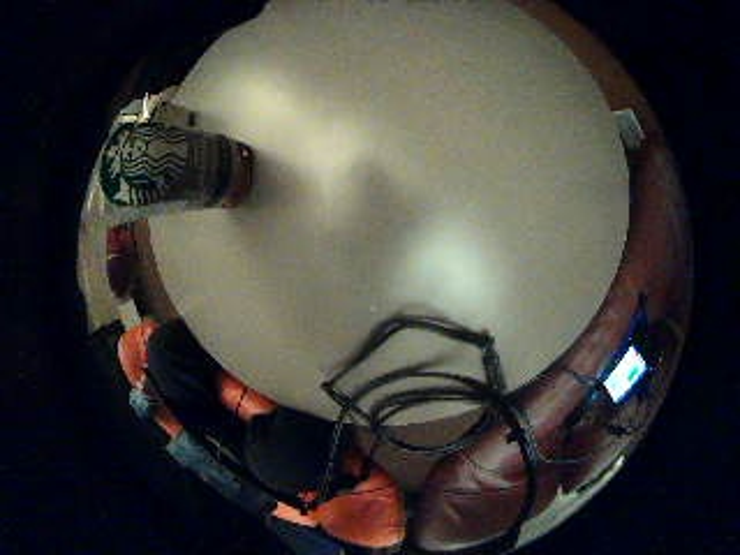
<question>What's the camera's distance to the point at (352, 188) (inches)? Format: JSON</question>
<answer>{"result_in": 4.6}</answer>
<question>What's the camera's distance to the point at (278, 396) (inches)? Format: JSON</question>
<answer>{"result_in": 8.3}</answer>
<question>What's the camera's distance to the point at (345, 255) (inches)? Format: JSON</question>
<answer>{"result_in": 5.2}</answer>
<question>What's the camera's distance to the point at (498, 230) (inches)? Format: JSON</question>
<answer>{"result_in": 4.2}</answer>
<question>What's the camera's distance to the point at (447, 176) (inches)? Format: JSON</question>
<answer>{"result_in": 4.1}</answer>
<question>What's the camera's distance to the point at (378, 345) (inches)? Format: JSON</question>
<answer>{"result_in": 5.4}</answer>
